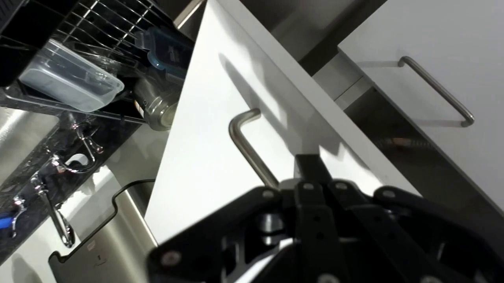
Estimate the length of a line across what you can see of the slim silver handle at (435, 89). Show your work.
Real size ≈ 10.9 cm
Endpoints: (401, 57), (472, 124)
Size in the image = √((472 - 401)² + (124 - 57)²) = 98 px
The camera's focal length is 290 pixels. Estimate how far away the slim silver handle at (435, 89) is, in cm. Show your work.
Distance = focal length × real size / size in the image = 290 × 10.9 / 98 = 32.3 cm
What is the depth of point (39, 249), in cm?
105.7
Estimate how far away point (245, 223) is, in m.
0.103
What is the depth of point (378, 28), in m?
0.374
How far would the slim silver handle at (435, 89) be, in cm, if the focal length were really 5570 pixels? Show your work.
Distance = focal length × real size / size in the image = 5570 × 10.9 / 98 = 619.5 cm
